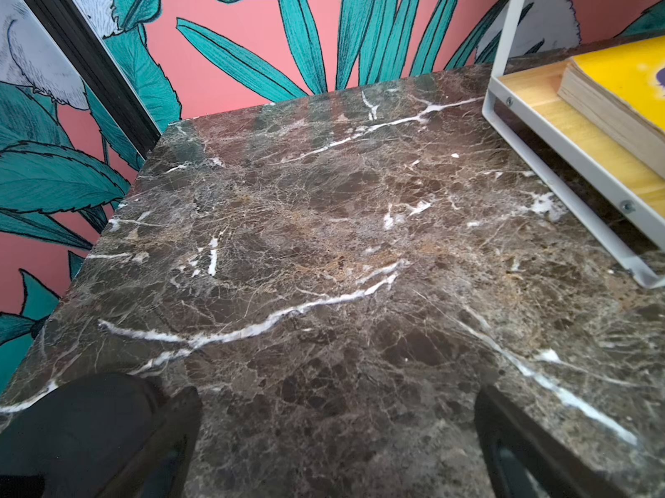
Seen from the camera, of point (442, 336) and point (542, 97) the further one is point (542, 97).
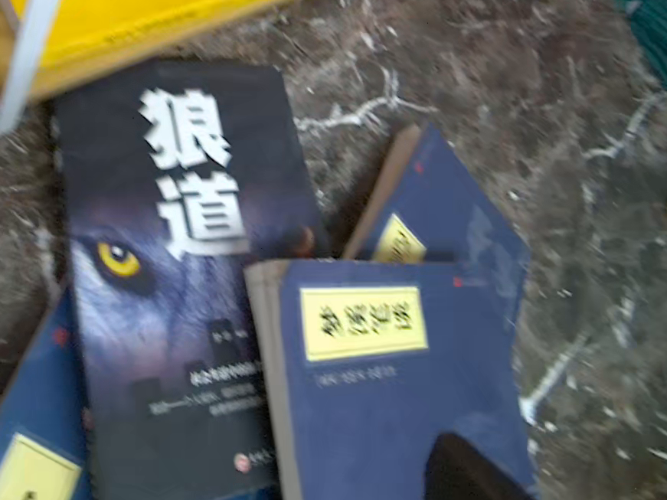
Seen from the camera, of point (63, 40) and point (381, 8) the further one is point (381, 8).
